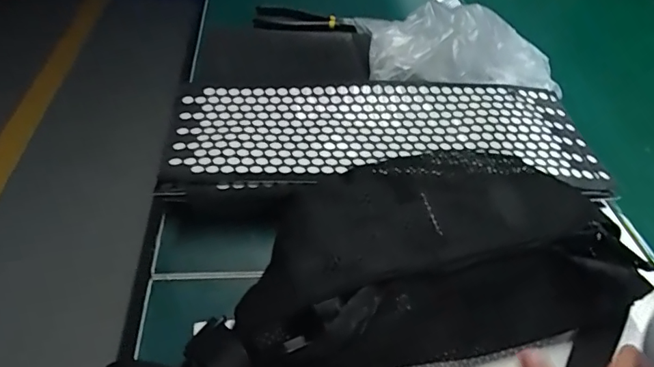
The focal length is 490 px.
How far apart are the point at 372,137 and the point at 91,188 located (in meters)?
1.18

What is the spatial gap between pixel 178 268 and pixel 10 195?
1243 millimetres

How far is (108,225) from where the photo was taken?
4.391ft

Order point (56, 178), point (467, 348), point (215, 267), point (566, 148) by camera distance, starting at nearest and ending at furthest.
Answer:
point (467, 348) → point (215, 267) → point (566, 148) → point (56, 178)

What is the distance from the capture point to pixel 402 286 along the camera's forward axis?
0.29 meters

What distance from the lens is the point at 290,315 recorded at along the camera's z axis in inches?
11.15

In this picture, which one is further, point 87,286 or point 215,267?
point 87,286

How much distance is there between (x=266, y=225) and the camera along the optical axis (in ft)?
1.19

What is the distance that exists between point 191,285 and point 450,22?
0.36 m

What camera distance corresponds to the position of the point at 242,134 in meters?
0.42

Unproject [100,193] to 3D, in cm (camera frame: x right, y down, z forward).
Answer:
(-64.0, 2.9, 138.1)

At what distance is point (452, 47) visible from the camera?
49.3 cm

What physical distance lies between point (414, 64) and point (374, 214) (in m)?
0.21

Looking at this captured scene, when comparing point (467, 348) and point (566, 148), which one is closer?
point (467, 348)

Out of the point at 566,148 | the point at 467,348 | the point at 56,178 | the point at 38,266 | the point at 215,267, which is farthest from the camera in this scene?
the point at 56,178

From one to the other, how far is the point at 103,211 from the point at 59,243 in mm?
136

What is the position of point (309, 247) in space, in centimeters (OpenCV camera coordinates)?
(-1.1, 4.3, 32.7)

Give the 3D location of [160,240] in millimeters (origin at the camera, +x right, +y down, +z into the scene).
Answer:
(-122, 42, 359)

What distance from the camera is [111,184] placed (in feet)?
4.57

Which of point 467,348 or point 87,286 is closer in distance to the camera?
point 467,348

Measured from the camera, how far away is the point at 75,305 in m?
1.28

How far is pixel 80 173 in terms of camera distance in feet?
4.61
